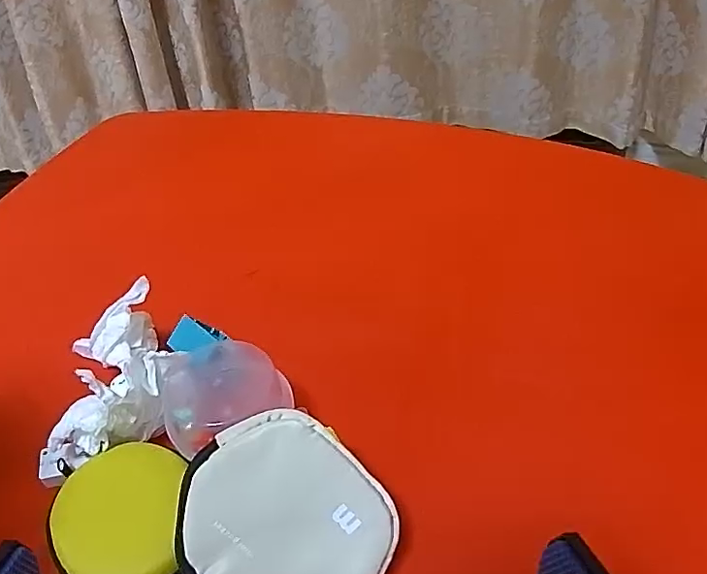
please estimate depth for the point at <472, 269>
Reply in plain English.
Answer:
37.2 cm.
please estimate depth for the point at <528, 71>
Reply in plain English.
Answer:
114.5 cm.
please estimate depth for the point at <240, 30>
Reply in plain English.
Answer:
109.7 cm.
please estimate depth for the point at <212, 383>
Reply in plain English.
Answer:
25.6 cm.
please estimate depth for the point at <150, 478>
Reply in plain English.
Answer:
23.2 cm.
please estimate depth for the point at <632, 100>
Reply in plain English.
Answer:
114.0 cm.
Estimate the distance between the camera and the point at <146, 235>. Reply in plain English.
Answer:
42.6 cm, roughly.
